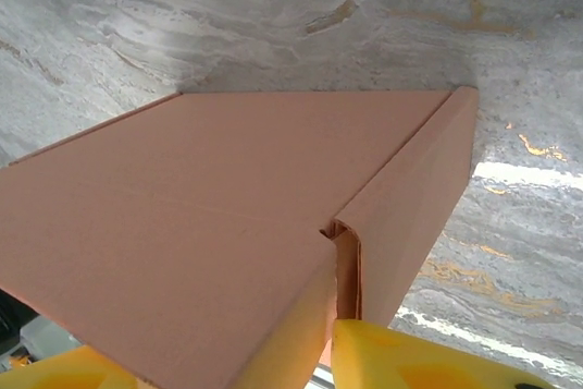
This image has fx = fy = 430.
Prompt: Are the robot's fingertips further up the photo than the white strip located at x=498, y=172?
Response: No.

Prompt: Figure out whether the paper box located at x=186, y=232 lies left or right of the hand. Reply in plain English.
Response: Measured against the claw, the paper box located at x=186, y=232 lies left.

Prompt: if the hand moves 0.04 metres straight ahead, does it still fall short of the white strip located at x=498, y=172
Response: yes

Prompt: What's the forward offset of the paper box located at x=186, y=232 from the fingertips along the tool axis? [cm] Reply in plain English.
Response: In the gripper's forward direction, the gap from the tips to the paper box located at x=186, y=232 measures 1.5 centimetres.

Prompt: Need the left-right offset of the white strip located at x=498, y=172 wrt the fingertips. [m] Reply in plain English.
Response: The lateral move that lines the hand up with the white strip located at x=498, y=172 is 0.094 metres right.

